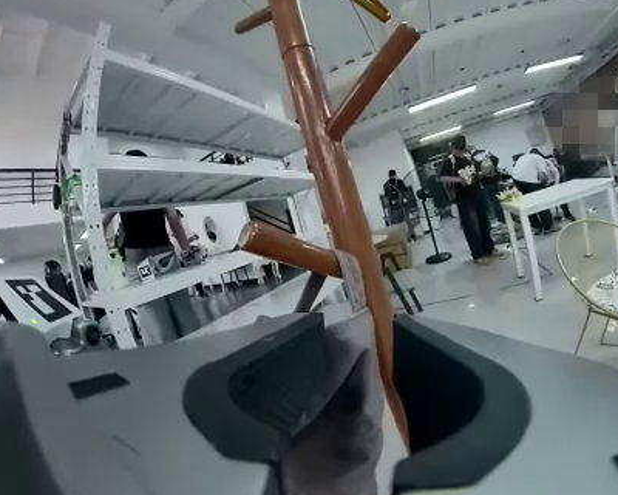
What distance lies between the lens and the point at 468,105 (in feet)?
12.32

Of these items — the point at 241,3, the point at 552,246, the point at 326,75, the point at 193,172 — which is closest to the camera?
the point at 193,172

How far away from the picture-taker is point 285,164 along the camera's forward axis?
2568 mm

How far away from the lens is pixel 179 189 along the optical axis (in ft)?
3.96

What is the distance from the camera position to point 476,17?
1441 mm

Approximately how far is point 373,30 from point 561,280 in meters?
3.15

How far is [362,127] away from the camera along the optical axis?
14.186 feet

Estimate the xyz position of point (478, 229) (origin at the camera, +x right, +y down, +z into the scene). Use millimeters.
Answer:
(1997, -143, 2319)

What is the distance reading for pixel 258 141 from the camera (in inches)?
74.92

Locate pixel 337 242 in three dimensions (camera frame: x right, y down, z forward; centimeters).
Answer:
(2.2, -0.4, 18.1)

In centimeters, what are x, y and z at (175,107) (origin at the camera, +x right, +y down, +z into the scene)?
(-77.5, -71.7, 110.5)

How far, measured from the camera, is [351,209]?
0.577ft

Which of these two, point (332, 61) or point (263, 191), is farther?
point (332, 61)

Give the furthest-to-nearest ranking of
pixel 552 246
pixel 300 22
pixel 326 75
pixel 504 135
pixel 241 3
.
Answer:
1. pixel 504 135
2. pixel 326 75
3. pixel 552 246
4. pixel 241 3
5. pixel 300 22

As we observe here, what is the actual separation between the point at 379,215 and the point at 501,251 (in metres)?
2.82

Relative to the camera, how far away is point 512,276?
1770 millimetres

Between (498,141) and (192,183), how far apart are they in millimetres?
5996

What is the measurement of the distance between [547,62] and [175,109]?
17.018ft

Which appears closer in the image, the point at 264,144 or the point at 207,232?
the point at 264,144

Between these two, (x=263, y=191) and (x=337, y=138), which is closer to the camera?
(x=337, y=138)

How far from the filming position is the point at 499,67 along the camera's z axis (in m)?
2.50

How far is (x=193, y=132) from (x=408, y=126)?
4541 mm

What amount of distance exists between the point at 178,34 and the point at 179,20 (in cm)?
36.8
